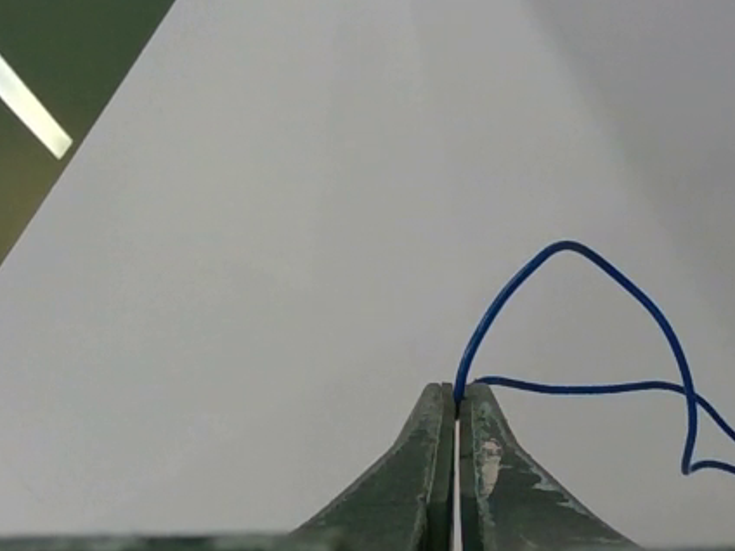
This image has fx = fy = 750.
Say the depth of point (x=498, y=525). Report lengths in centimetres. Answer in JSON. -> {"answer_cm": 7.6}
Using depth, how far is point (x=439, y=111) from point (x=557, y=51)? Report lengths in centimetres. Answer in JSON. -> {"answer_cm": 15.9}
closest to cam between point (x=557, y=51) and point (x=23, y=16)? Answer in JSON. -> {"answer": "point (x=557, y=51)"}
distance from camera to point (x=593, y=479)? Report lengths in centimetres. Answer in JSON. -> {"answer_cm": 73.4}
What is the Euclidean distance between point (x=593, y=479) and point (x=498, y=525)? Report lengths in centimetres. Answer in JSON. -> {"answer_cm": 71.7}
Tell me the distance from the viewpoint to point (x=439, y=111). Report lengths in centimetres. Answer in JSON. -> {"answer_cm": 82.8}
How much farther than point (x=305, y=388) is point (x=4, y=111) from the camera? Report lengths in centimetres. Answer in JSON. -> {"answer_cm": 80.1}
